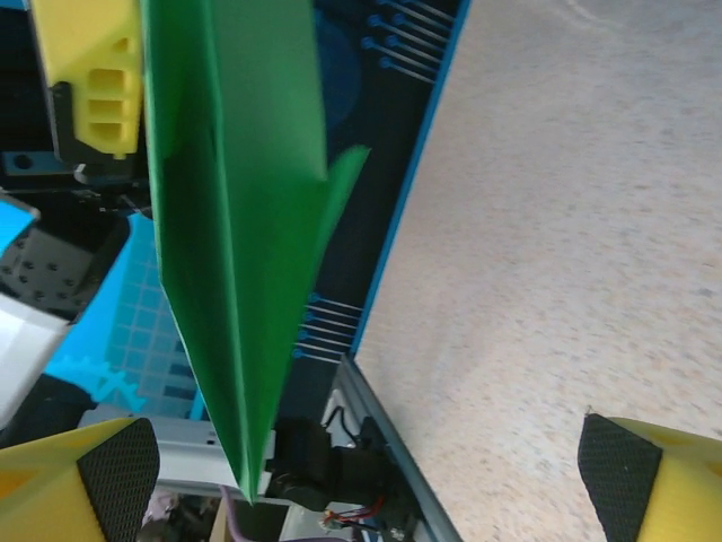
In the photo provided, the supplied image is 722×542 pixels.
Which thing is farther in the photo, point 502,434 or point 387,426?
point 387,426

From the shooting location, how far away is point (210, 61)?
0.101m

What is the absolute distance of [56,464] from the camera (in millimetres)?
69

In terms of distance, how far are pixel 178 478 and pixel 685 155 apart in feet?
1.693

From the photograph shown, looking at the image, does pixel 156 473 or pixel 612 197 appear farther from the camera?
pixel 612 197

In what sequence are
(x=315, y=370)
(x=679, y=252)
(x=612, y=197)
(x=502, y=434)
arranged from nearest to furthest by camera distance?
1. (x=679, y=252)
2. (x=612, y=197)
3. (x=502, y=434)
4. (x=315, y=370)

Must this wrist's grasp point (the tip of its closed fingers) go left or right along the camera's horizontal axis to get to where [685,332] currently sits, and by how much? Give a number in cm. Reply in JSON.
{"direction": "right", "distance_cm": 18.2}

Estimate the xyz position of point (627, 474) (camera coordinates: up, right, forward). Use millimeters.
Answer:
(-36, 47, 78)

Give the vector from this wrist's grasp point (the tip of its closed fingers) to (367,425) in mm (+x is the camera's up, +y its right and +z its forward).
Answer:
(-176, 5, 528)

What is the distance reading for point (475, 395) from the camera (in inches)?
16.47

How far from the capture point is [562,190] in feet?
1.240

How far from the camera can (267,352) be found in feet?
0.361

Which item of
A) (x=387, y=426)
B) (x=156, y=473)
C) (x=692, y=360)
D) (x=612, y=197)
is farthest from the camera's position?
(x=387, y=426)

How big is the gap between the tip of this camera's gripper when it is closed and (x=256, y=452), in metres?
0.035

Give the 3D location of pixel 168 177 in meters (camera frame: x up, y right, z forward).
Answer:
(0.025, -0.050, 0.113)

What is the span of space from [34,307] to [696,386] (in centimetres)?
40.2

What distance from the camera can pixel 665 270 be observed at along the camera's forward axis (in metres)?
0.269

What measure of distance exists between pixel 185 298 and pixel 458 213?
0.475 m

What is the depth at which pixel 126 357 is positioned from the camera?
751mm

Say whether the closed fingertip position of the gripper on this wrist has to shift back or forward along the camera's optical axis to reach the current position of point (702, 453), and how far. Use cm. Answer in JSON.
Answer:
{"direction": "back", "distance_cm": 2.2}

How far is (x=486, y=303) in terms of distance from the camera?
44.2 centimetres

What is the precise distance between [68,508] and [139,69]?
12.3 cm

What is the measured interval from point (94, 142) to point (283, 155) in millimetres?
85

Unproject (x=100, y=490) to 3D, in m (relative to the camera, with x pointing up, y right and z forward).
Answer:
(-0.037, -0.045, 0.075)

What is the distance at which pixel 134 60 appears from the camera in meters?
0.132

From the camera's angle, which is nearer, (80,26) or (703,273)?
(80,26)

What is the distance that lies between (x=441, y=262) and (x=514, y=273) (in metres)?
0.154
